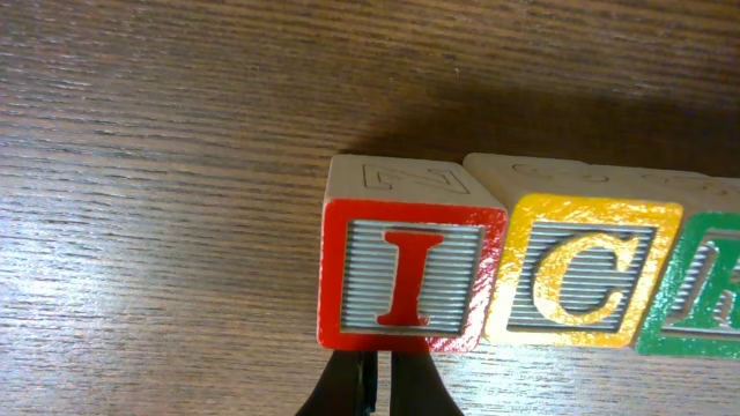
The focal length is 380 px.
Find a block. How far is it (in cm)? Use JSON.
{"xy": [414, 221], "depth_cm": 5.9}
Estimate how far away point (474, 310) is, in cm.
6.6
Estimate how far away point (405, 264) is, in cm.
6.2
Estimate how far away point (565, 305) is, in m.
0.068
